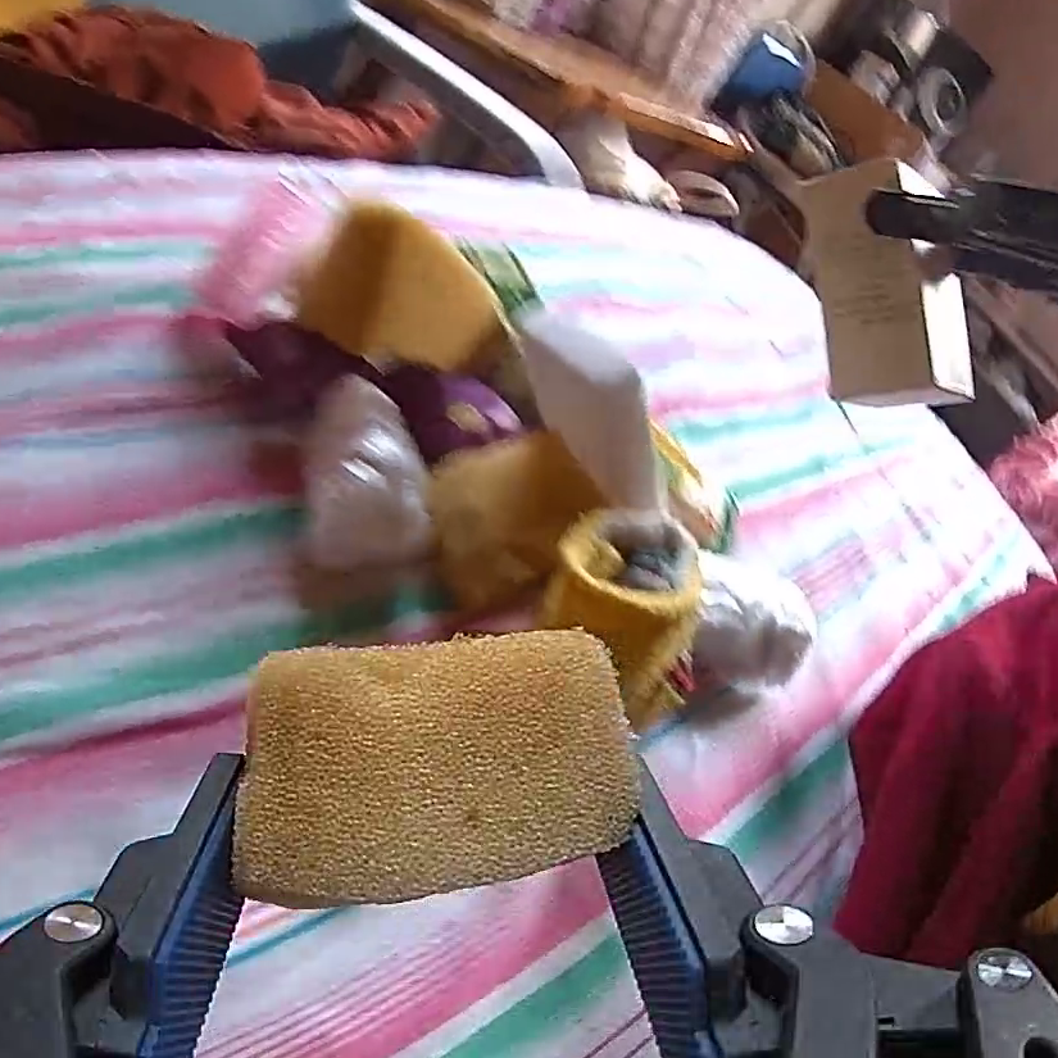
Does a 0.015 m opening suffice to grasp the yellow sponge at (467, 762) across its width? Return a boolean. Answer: false
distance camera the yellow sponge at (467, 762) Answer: 10.0 cm
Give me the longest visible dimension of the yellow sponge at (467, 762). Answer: 5.2 cm
